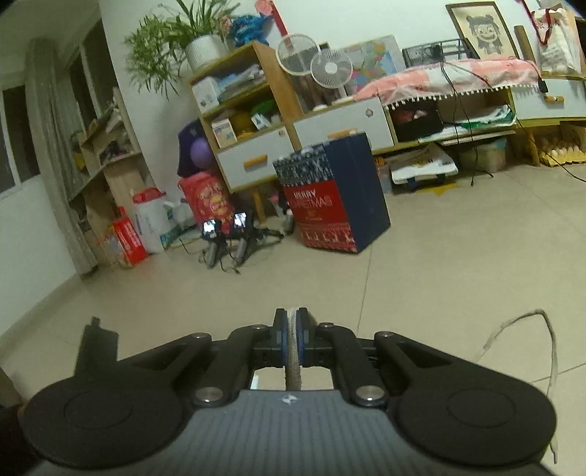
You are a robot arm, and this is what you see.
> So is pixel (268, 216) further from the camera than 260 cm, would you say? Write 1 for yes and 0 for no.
0
